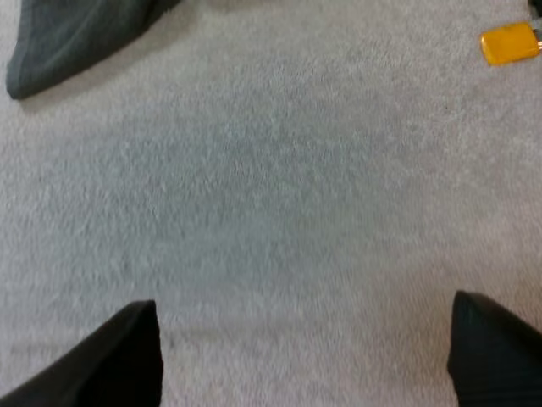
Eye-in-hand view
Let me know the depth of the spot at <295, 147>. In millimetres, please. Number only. 370
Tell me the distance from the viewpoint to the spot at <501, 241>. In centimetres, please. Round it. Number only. 33
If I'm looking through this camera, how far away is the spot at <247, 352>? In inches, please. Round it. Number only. 13
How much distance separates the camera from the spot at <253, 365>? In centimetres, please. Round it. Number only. 33
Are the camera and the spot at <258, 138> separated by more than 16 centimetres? Yes
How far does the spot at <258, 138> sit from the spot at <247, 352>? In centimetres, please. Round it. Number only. 15
